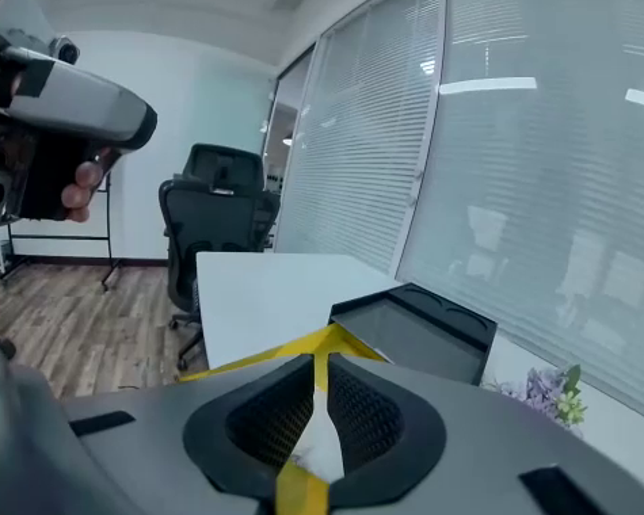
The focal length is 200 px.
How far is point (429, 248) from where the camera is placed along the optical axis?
59.4cm

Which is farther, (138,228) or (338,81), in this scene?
(138,228)

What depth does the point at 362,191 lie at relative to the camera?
2.723 ft

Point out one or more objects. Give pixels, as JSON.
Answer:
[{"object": "yellow sheet", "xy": [298, 506]}]

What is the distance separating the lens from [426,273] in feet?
1.973

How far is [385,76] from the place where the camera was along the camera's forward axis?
69.6 cm

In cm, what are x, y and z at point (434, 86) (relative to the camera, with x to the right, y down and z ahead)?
(38.3, -58.9, 51.8)

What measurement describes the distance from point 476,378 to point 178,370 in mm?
1296

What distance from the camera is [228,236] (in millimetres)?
886

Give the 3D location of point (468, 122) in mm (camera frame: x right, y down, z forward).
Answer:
(434, -401, 459)

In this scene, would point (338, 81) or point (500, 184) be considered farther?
point (338, 81)

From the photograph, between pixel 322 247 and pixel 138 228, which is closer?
pixel 322 247

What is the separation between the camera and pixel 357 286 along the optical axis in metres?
0.572

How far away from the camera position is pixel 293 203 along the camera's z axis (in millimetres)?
1316

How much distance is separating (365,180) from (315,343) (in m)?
0.729

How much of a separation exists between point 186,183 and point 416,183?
0.833m

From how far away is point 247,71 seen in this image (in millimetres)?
1592

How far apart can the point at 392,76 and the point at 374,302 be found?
3.065ft
